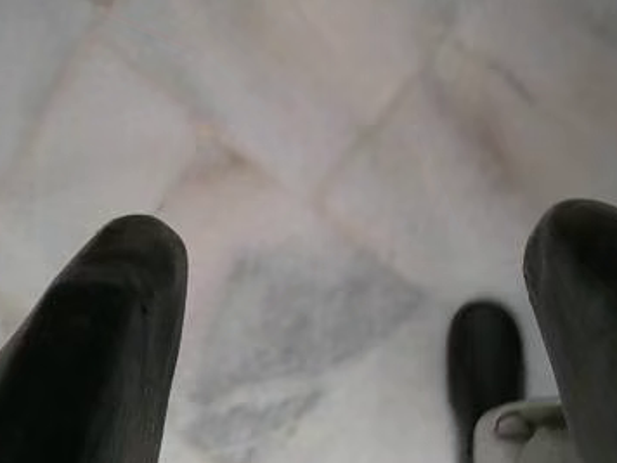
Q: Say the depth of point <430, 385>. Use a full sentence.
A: The distance from the camera to point <430, 385> comes out to 63.9 cm.
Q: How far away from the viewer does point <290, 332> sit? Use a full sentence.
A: Looking through the camera, point <290, 332> is about 64.9 cm away.
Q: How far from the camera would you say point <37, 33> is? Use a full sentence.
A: The distance between the lens and point <37, 33> is 66.7 cm.
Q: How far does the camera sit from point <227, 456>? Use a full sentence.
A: From where the picture was taken, point <227, 456> is about 65.4 cm away.
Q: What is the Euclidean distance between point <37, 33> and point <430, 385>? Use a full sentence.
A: As the crow flies, point <37, 33> to point <430, 385> is 49.7 cm.
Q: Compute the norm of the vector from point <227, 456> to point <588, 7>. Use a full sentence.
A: Between point <227, 456> and point <588, 7>, the distance is 52.8 cm.
